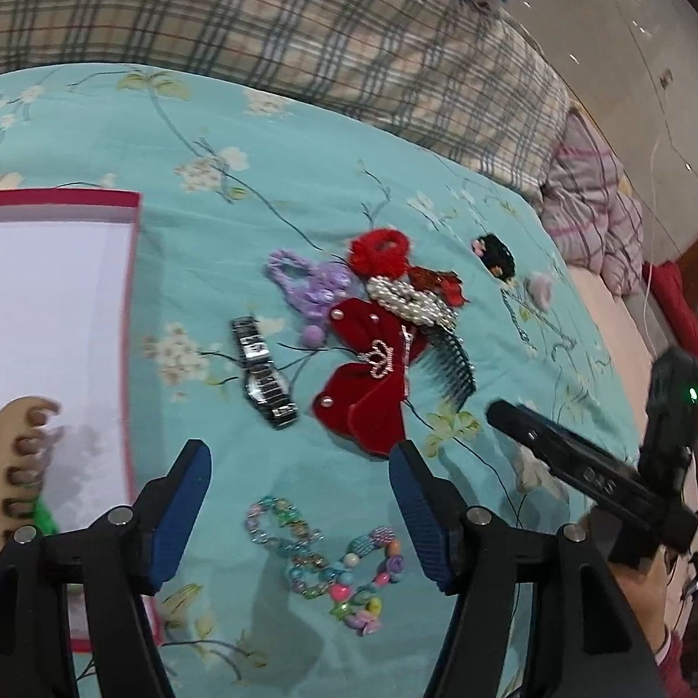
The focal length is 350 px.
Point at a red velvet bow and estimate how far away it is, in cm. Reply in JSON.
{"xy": [358, 405], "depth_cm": 22.1}
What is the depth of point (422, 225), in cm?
35.7
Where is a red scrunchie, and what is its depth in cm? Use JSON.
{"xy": [380, 250], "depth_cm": 29.4}
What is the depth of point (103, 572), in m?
0.06
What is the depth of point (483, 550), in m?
0.06
